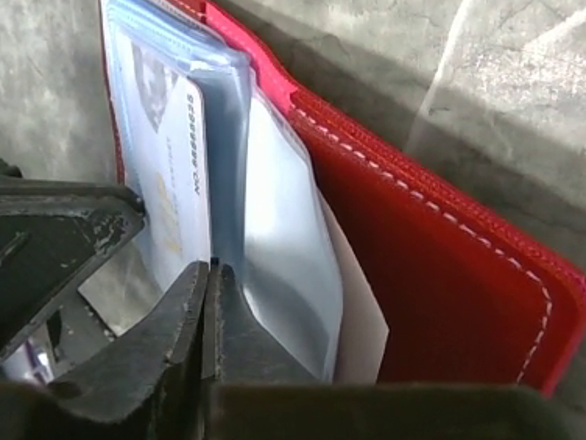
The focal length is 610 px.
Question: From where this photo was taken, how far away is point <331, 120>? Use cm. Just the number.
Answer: 11.1

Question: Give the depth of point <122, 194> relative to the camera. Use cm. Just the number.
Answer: 19.4

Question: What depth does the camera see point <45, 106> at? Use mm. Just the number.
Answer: 279

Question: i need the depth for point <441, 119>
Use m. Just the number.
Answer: 0.104

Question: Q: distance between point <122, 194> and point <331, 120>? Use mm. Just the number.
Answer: 104

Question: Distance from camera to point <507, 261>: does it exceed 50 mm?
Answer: Yep

